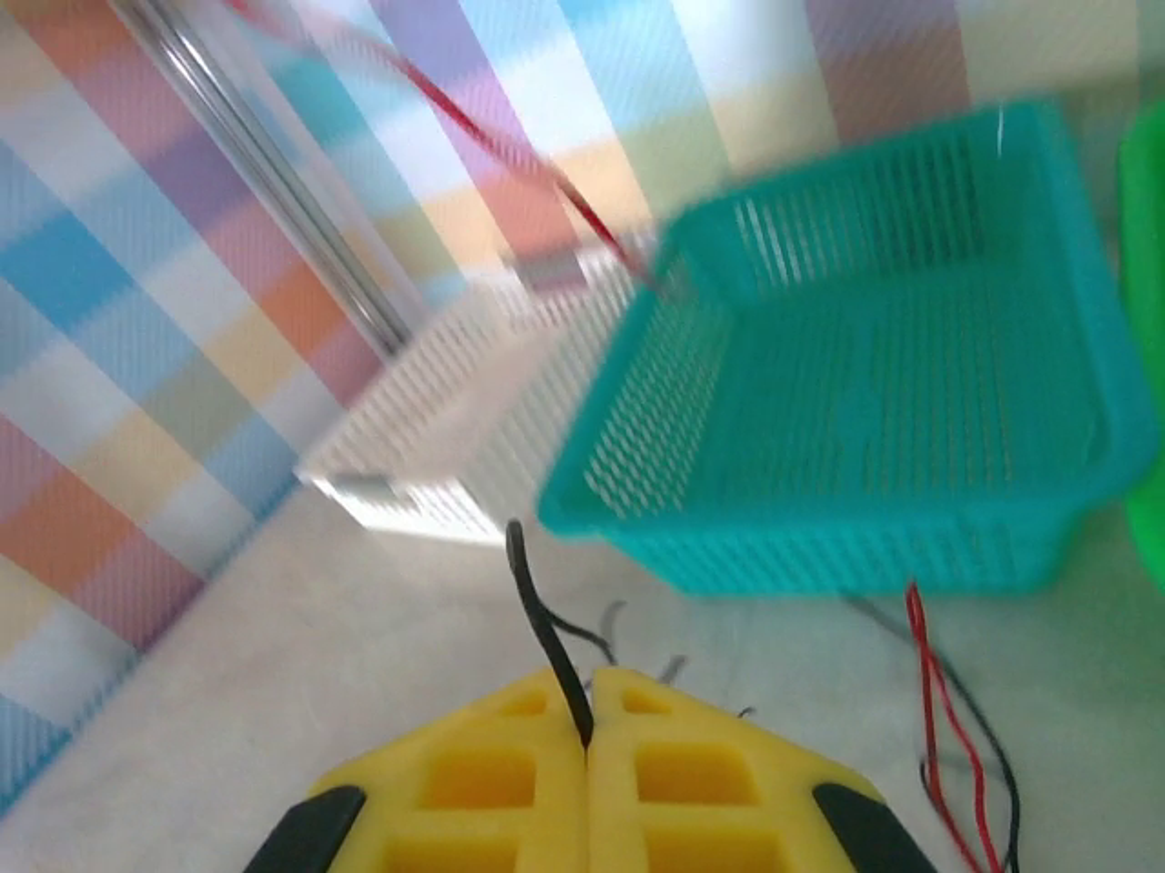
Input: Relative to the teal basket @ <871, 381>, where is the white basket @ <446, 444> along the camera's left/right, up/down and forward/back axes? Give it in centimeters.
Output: left by 31.8 centimetres, down by 4.4 centimetres and forward by 20.9 centimetres
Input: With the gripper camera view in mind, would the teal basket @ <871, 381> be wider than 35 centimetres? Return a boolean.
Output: false
